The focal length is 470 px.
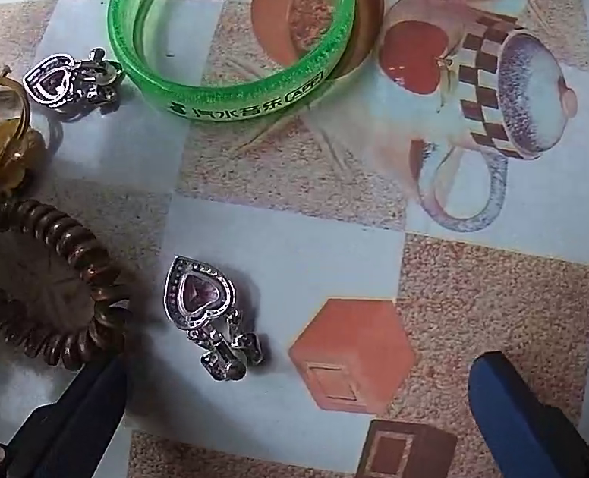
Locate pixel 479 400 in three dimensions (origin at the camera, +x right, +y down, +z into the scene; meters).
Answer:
(0.046, 0.041, 0.106)

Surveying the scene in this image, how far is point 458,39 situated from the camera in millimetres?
130

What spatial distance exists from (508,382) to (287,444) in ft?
0.190

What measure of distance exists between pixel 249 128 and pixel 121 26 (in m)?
0.050

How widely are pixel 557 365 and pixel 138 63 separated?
0.475ft

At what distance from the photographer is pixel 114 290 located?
0.114 metres

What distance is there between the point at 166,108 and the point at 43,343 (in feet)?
0.248

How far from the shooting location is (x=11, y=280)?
0.399 ft

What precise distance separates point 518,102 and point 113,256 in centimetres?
12.7

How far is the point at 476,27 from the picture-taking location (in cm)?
13.0

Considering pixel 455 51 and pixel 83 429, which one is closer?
pixel 83 429

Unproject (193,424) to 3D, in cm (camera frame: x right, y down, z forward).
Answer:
(-2.7, 4.9, 11.5)

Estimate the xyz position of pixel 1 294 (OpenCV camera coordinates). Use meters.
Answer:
(-0.086, 0.017, 0.118)

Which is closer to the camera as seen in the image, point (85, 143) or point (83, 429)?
point (83, 429)

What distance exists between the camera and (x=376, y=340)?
0.384ft

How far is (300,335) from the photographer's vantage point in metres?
0.118

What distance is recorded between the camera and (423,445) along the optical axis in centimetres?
11.2

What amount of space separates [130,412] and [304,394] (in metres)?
0.048

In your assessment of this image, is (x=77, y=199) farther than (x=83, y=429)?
Yes

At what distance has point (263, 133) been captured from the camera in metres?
0.126

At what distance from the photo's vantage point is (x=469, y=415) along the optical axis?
0.113 m
